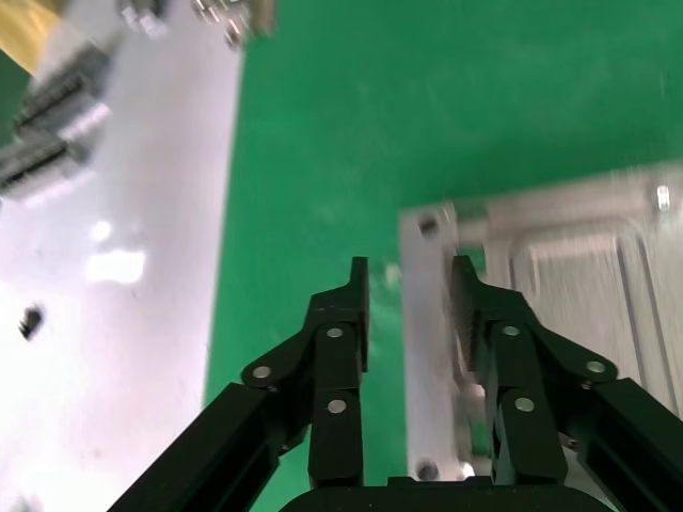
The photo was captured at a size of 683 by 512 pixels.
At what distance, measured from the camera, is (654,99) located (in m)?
0.19

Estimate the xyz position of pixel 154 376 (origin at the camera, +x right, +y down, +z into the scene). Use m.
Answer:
(-0.156, 0.101, 0.401)

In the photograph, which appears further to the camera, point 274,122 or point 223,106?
point 223,106

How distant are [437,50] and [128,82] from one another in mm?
424

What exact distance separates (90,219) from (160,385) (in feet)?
0.70

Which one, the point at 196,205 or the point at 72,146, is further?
the point at 72,146

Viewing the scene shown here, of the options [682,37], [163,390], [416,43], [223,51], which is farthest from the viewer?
[223,51]

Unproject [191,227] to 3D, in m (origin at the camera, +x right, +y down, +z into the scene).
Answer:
(-0.135, -0.025, 0.433)

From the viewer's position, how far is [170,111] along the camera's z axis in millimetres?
499

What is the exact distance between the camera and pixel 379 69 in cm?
26.5

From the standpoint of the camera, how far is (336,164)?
0.850ft

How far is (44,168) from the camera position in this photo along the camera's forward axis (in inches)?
21.40

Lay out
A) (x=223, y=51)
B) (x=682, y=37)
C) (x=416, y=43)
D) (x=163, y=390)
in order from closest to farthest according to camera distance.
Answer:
(x=682, y=37) → (x=416, y=43) → (x=163, y=390) → (x=223, y=51)

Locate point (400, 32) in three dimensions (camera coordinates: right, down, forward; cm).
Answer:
(3.4, -12.9, 26.6)

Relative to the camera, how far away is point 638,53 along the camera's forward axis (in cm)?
20.2

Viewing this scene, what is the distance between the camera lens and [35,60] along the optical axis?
708 mm

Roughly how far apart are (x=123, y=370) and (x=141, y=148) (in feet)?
0.75

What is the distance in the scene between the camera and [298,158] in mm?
273

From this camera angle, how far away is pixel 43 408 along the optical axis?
457 millimetres

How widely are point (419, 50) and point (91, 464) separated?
0.42 m

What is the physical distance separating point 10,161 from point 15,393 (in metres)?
0.27

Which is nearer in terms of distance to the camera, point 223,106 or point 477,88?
point 477,88

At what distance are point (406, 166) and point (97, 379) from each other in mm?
355
